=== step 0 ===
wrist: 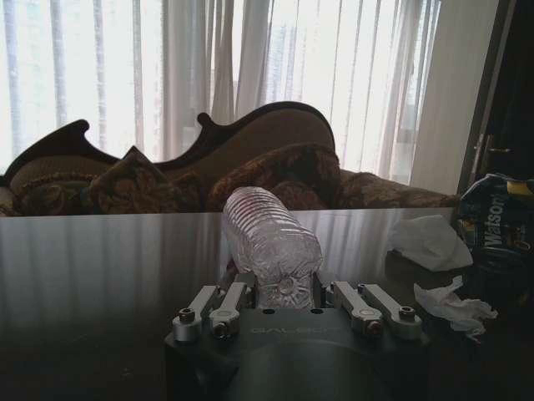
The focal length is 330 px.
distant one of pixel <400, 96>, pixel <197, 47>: Pixel <400, 96>
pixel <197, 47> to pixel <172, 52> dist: 0.17 m
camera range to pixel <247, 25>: 2.21 m
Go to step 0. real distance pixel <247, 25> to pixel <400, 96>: 1.45 m
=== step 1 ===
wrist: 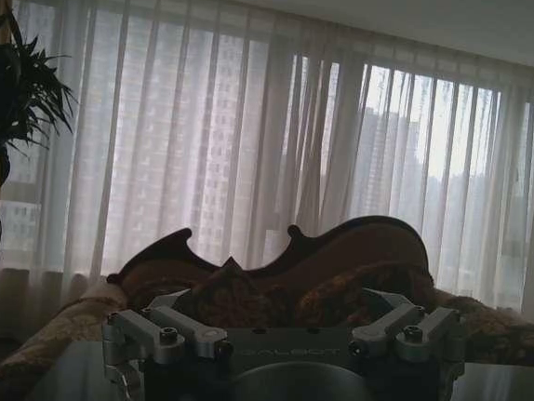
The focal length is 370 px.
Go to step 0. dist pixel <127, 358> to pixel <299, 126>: 1.67 m
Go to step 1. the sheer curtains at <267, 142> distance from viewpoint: 2.46 m
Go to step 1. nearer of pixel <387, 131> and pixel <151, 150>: Pixel <151, 150>
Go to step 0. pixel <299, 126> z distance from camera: 1.76 m
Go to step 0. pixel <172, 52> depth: 2.04 m
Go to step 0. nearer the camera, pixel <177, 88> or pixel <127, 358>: Pixel <127, 358>
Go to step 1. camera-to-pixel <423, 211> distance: 2.71 m
